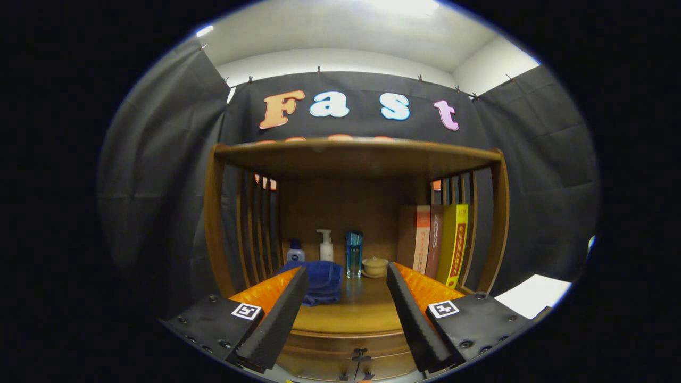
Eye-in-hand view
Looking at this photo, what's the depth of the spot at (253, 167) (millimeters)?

376 millimeters

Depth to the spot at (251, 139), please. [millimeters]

883 millimeters

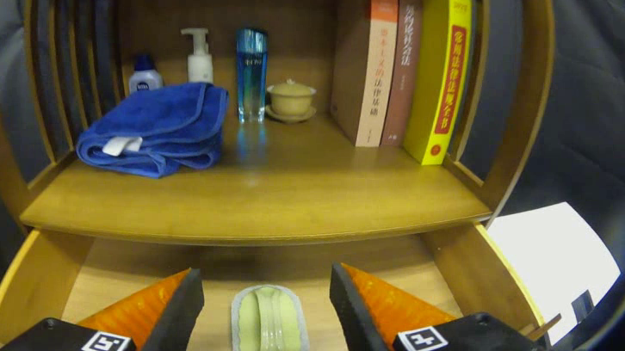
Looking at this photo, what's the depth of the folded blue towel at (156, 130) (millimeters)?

288 millimeters

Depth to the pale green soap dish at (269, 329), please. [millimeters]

234 millimeters

